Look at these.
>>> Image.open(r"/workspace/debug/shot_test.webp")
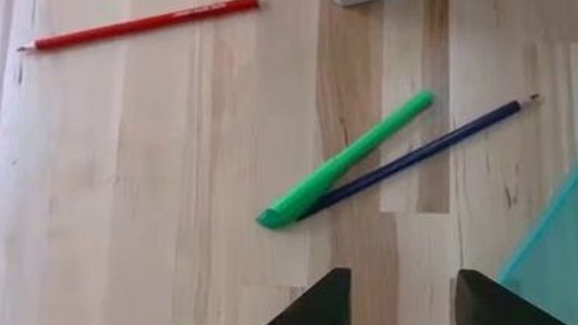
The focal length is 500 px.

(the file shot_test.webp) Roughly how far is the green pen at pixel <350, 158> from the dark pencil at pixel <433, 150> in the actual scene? 53 mm.
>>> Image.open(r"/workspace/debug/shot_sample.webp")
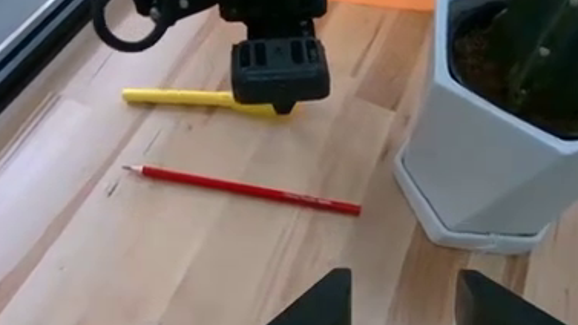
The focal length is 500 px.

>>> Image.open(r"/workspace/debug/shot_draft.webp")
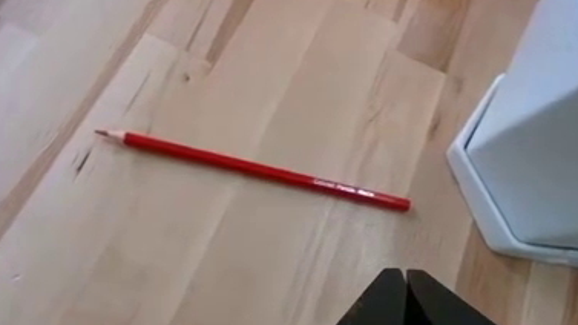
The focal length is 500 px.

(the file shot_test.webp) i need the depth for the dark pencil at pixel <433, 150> 308 mm.
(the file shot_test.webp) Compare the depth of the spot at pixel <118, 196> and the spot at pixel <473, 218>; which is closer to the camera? The spot at pixel <473, 218>.
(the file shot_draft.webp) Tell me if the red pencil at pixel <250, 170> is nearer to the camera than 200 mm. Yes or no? No.
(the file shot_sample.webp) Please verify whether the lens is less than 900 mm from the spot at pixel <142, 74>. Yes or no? Yes.
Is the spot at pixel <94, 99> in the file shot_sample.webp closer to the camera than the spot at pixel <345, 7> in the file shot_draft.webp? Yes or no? No.
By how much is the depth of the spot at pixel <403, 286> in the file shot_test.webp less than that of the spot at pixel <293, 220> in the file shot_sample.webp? 63 mm.
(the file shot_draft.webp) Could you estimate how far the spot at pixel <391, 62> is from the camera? 328 mm.
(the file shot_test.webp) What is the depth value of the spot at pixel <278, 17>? 354 mm.
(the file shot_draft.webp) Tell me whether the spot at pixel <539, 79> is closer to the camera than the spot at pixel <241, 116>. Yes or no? Yes.
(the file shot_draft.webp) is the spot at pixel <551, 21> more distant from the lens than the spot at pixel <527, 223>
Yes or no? No.
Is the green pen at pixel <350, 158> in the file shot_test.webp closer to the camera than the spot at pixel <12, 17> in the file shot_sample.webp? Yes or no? Yes.
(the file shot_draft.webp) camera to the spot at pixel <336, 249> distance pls 269 mm.
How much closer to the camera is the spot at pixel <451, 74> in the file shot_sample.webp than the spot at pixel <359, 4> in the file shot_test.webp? 86 mm.
